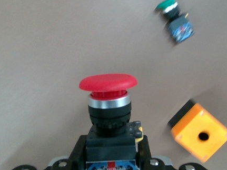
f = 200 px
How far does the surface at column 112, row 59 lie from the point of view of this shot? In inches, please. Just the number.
15.6
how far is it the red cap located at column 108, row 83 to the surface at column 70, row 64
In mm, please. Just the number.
288
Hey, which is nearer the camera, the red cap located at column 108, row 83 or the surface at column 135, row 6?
red cap located at column 108, row 83
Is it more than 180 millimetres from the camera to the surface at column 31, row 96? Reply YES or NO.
YES.
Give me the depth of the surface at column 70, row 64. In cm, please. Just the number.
40.3
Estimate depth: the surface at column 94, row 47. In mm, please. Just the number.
393
